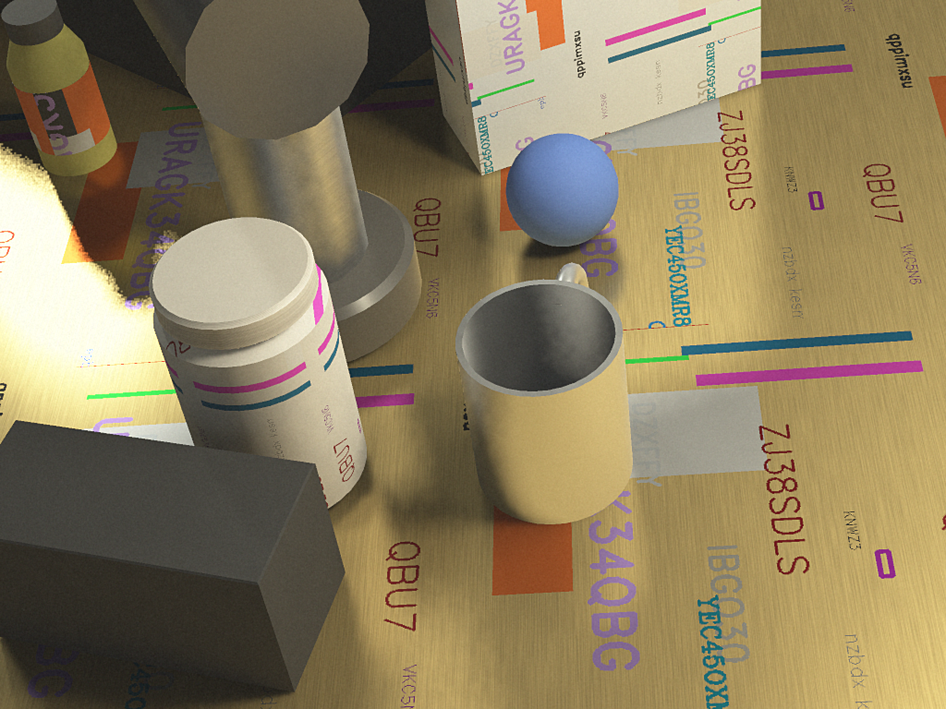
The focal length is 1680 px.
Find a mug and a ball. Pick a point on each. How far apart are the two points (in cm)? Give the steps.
Mug: at (554, 430), depth: about 68.6 cm
Ball: at (562, 189), depth: about 81.7 cm
Difference in the image plane: about 11.2 cm
Depth difference = 81.7 - 68.6 = 13.1 cm
Distance = sqrt(difference in the image plane^2 + depth difference^2) = sqrt(11.2^2 + 13.1^2) = 17.2 cm
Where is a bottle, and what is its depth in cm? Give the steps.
Location: (56, 90)
Opposite edges: (18, 97), (92, 72)
Size in the image = sqrt((92 - 18)^2 + (97 - 72)^2) = 78 px
Physical size: about 4.2 cm
Depth = focal length * physical size / size in the image = 1680 * 4.2 / 78 = 90.5 cm
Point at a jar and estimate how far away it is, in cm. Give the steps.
Location: (258, 348)
Opposite edges: (220, 220), (277, 457)
Size in the image = sqrt((277 - 220)^2 + (457 - 220)^2) = 244 px
Physical size: about 10.2 cm
Depth = focal length * physical size / size in the image = 1680 * 10.2 / 244 = 70.2 cm
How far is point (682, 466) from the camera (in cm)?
74.3
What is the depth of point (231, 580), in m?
0.635
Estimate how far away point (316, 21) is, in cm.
69.6
